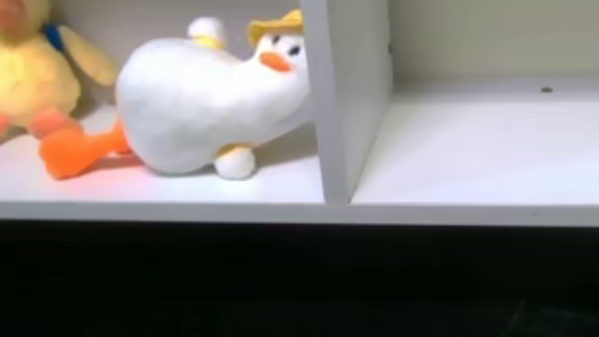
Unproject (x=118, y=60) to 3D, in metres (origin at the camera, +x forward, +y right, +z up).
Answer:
(0.496, -0.133, 0.080)

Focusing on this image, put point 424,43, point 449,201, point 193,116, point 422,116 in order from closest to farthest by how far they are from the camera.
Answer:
point 449,201 < point 193,116 < point 422,116 < point 424,43

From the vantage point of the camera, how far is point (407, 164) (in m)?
0.349

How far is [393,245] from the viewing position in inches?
17.11

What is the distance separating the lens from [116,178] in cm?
38.2

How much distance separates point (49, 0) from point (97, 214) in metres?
0.197

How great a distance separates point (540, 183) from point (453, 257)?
11.6cm

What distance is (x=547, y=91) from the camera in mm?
418

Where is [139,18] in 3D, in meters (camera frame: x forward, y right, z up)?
(0.478, -0.113, 0.108)

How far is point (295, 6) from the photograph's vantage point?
0.446m

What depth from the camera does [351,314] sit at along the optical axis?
37.7 cm

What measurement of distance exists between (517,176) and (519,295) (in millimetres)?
87

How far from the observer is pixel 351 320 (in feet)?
1.224

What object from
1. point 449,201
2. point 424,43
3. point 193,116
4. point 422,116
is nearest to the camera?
point 449,201

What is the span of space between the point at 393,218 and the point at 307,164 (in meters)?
0.068

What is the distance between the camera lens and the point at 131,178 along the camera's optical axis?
14.91 inches

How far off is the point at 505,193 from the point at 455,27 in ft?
0.591

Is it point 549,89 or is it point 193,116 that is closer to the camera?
point 193,116

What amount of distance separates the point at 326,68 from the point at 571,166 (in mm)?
142

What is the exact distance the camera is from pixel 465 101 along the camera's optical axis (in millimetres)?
418

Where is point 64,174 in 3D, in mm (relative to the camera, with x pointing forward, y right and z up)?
(389, -135, -4)

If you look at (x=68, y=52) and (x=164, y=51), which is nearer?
(x=164, y=51)

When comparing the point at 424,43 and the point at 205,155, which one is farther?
the point at 424,43
